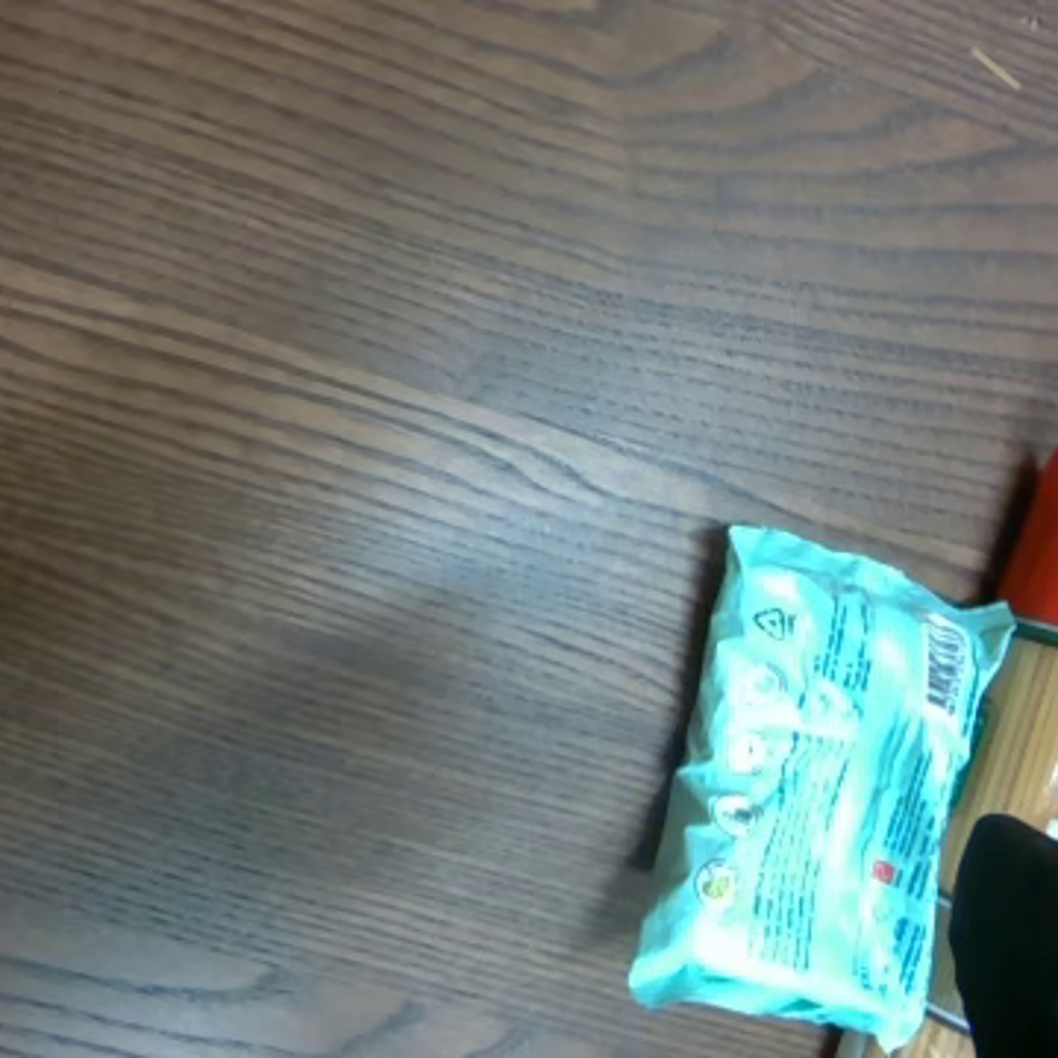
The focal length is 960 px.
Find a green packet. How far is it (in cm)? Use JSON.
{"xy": [850, 665], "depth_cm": 25.0}
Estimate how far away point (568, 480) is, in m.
0.268
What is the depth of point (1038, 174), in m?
0.280
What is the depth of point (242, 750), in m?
0.261
